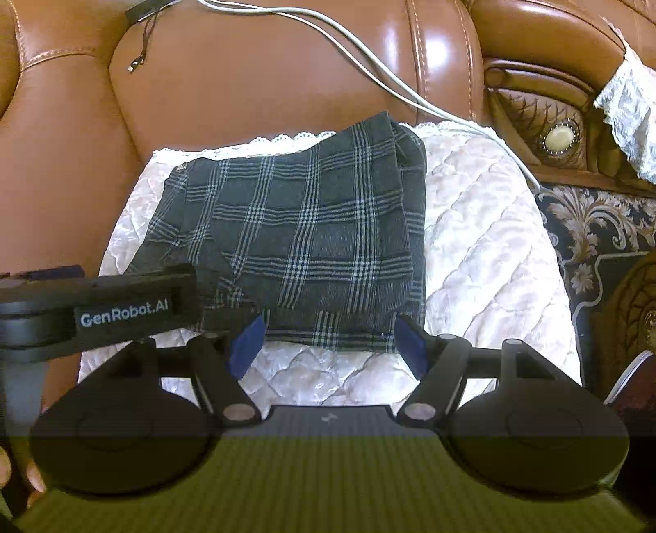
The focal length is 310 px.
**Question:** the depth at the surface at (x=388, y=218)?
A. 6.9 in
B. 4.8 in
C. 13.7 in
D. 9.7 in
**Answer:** D

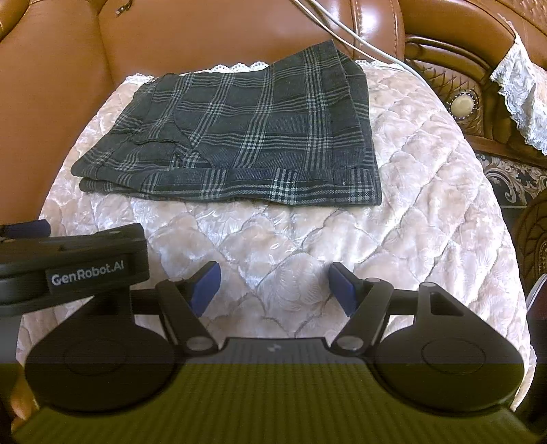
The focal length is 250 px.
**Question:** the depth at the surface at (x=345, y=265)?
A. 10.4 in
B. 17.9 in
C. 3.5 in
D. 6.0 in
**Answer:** D

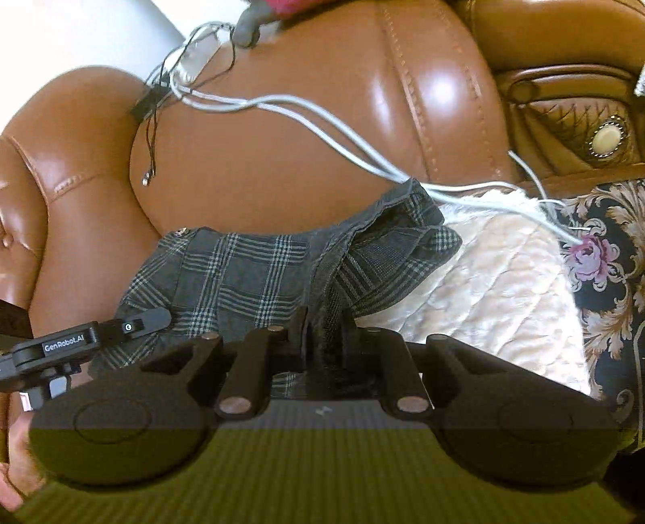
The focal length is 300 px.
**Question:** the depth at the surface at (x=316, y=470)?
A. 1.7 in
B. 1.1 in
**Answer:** A

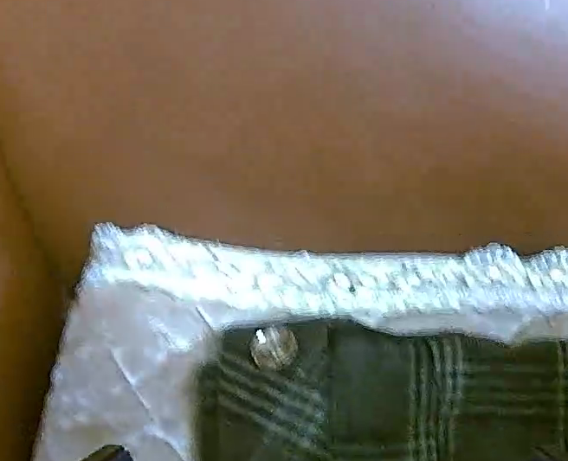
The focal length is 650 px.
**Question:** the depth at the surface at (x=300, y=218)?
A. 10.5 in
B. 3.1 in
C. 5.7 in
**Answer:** A

